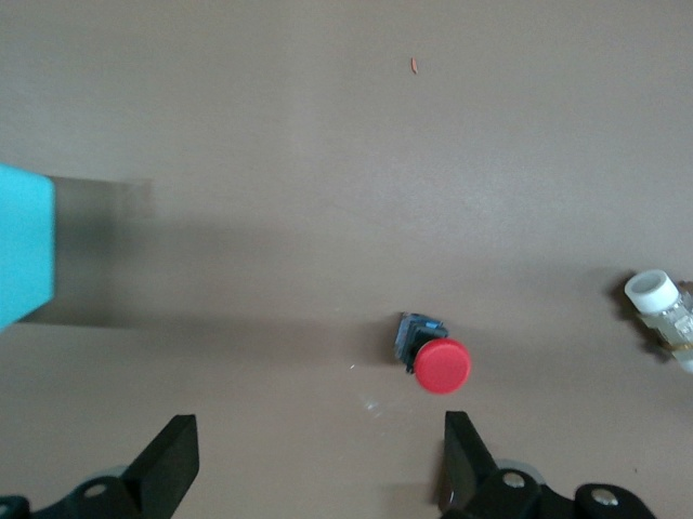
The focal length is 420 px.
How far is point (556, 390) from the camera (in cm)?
37.2
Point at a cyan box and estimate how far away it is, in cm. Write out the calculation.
Pixel: (23, 249)
Endpoints: (27, 172), (27, 314)
Size in pixels = 314 − 172 = 142 px
Real size ≈ 9.4 cm
Distance from the camera = focal length × real size ÷ size in pixels = 420 × 9.4 ÷ 142 = 27.8 cm
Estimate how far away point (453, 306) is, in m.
0.350
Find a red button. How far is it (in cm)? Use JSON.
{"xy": [441, 364], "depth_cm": 27.3}
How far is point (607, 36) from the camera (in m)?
0.333
